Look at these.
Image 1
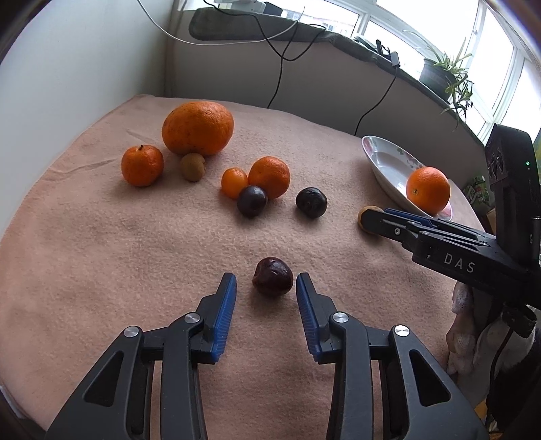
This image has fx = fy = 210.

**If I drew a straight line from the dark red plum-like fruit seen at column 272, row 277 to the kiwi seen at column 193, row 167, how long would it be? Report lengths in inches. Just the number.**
4.5

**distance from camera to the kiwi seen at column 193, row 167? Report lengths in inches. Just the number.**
6.6

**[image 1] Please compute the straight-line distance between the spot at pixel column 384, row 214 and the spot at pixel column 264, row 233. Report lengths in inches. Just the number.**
3.8

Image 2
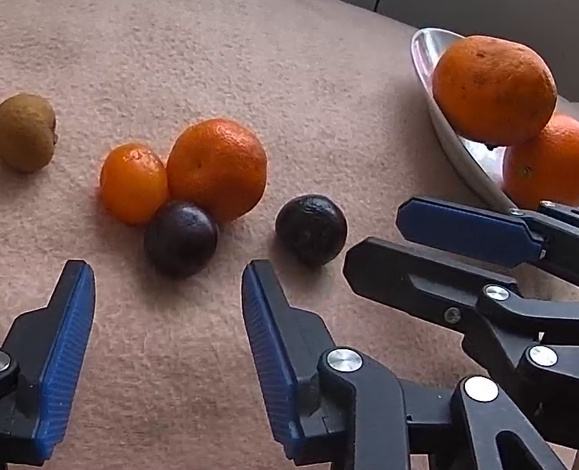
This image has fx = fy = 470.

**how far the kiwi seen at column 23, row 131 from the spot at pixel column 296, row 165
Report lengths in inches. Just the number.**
4.7

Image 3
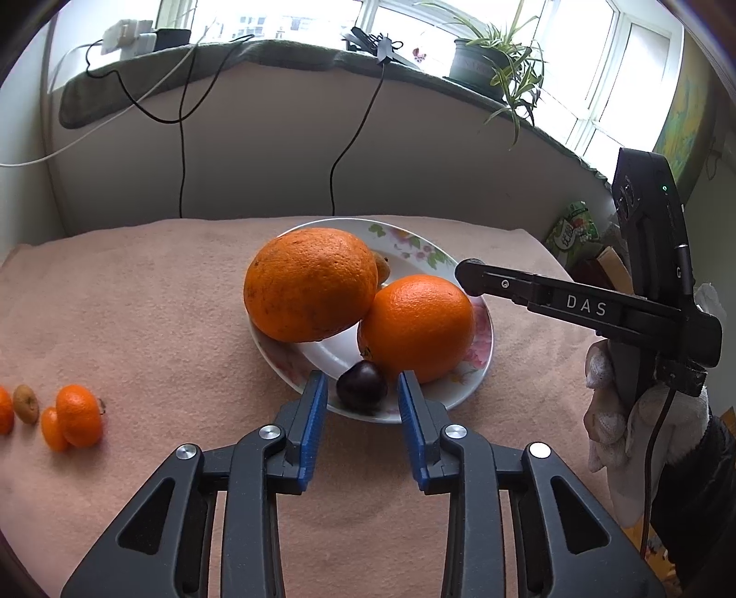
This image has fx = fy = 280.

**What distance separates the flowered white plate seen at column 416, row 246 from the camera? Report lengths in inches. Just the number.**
9.7

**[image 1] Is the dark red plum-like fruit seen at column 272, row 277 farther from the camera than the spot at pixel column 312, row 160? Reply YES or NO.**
NO.

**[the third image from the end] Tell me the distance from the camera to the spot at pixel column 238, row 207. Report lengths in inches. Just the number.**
6.4

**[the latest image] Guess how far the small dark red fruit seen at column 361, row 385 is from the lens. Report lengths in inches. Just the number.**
5.3

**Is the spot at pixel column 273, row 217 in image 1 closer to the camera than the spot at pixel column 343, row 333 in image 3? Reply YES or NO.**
YES.

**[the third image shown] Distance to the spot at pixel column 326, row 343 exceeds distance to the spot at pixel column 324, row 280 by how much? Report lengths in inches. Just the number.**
2.7

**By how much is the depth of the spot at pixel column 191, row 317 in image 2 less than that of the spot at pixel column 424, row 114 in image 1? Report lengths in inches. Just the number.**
10.4

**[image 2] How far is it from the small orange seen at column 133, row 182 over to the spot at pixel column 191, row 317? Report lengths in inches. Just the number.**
1.9

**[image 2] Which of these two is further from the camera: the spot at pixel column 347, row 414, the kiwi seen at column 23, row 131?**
kiwi seen at column 23, row 131

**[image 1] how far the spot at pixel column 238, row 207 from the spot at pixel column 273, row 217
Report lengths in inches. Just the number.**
1.2

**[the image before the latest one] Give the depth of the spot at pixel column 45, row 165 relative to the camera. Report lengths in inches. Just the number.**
5.7

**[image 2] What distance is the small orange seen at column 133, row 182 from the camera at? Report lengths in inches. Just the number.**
5.7

